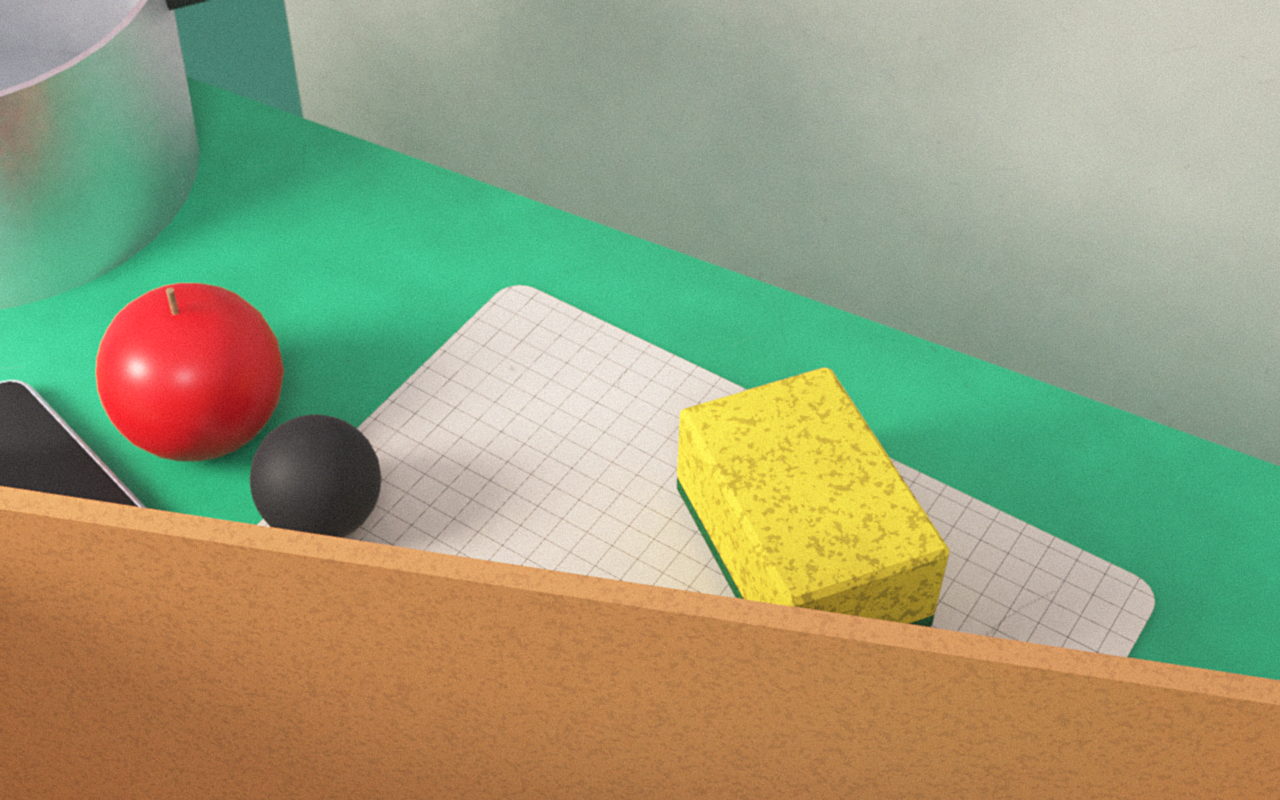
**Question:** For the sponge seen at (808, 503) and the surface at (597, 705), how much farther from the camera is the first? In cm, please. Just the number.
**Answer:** 15.4

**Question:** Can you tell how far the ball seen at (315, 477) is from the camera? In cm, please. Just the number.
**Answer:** 55.2

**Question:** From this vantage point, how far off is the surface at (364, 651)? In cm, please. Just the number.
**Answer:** 39.1

